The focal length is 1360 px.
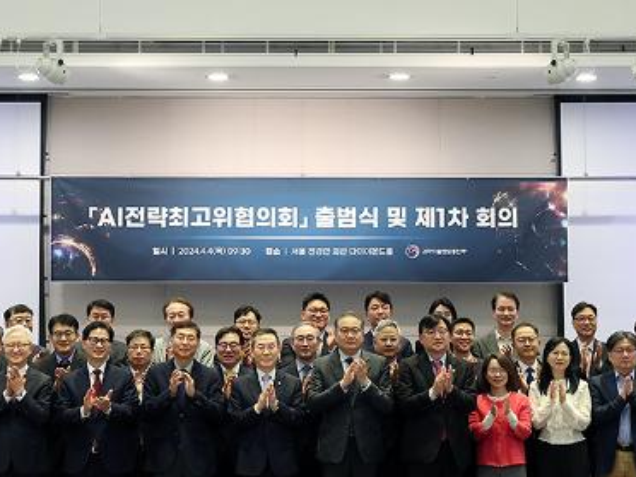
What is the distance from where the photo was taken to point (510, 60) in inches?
302

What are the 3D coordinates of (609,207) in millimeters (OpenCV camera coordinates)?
(1820, -192, 8524)

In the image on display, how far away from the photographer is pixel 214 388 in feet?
20.3

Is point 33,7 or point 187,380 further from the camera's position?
point 33,7

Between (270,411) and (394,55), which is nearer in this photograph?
(270,411)

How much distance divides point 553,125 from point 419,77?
112cm

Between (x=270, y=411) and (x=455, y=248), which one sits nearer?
(x=270, y=411)

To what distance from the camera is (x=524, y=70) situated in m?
7.84

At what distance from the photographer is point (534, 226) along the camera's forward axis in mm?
8345

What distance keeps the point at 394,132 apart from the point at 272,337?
106 inches

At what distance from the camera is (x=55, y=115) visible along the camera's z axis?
28.2 feet

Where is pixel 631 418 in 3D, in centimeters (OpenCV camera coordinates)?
(145, 83, 632)

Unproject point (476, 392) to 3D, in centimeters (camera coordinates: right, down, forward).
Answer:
(72, 70, 624)

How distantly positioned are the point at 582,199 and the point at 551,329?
842 mm

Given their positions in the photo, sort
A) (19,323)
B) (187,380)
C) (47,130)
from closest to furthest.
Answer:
(187,380) < (19,323) < (47,130)

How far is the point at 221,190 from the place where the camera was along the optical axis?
8360mm

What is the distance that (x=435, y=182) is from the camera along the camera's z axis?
8.39m

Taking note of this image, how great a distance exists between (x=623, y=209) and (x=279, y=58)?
8.03 ft

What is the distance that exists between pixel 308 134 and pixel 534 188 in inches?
57.3

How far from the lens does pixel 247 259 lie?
8370 mm

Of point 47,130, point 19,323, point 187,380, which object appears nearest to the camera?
point 187,380

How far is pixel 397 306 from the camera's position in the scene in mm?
8601

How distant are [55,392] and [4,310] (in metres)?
2.33
